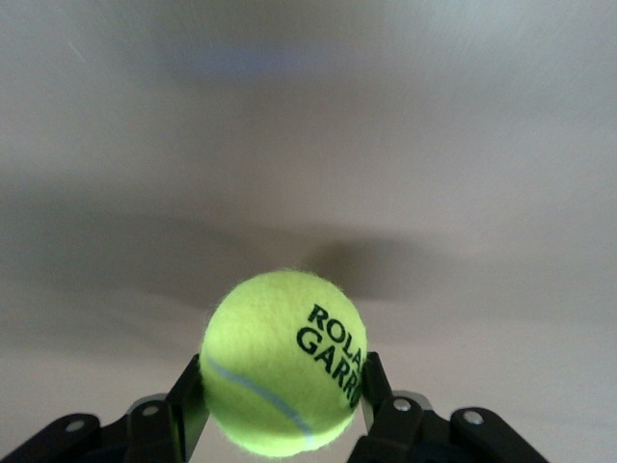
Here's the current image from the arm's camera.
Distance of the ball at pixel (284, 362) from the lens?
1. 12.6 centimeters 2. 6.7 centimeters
1.
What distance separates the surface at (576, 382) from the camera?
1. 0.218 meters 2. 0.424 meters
1.
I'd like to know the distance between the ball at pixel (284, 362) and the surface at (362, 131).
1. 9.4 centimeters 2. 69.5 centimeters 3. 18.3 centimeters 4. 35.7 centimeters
1.
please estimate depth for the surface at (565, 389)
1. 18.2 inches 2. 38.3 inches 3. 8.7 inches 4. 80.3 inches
3.
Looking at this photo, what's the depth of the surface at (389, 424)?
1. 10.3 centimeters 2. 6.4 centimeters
1.
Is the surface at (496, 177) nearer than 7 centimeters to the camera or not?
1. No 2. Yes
1.
